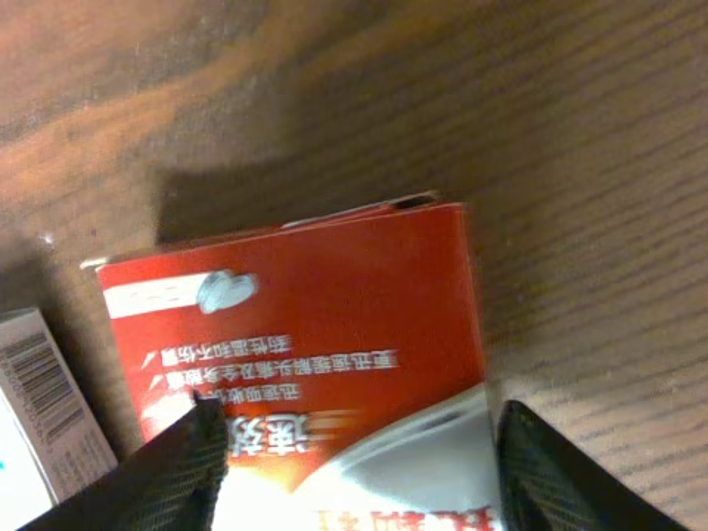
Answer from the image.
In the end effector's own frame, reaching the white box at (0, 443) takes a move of 81 millimetres to the left, 10 millimetres down and 7 millimetres forward.
